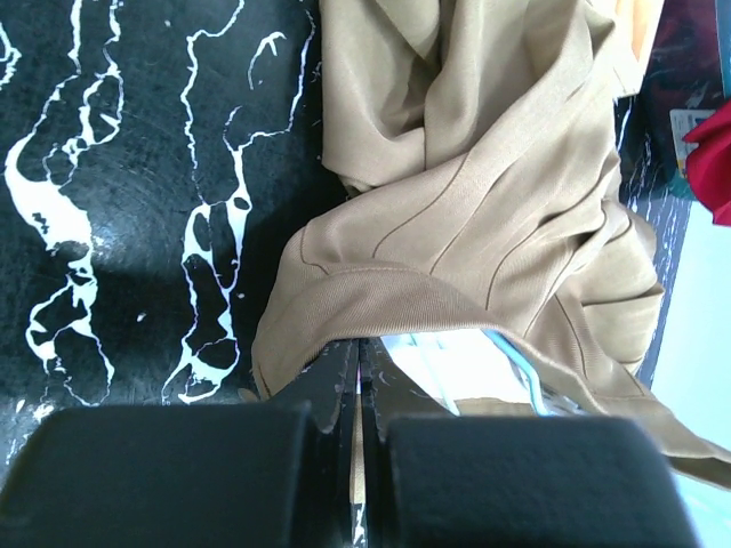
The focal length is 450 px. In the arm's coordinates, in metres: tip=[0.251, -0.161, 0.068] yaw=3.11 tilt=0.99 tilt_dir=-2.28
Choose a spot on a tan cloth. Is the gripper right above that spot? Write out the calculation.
Tan cloth: at (468, 120)
Spot straight below the gripper: (266, 305)
Error right in the picture ~ 0.080 m
Error up in the picture ~ 0.083 m
Picture right, in the arm's axes = (cos(yaw), sin(yaw)) = (cos(3.11), sin(3.11)) = (-1.000, 0.032)
Picture up, in the arm's axes = (-sin(yaw), cos(yaw)) = (-0.032, -1.000)
Move = error right * picture right + error up * picture up = 0.080 * (-1.000, 0.032) + 0.083 * (-0.032, -1.000) = (-0.083, -0.080) m
New position = tip + move = (0.251, -0.161) + (-0.083, -0.080) = (0.168, -0.241) m
Length of the move = sqrt((-0.083)**2 + (-0.080)**2) = 0.115 m
Lined up (within 0.02 m)? 0.115 >= 0.02, so no
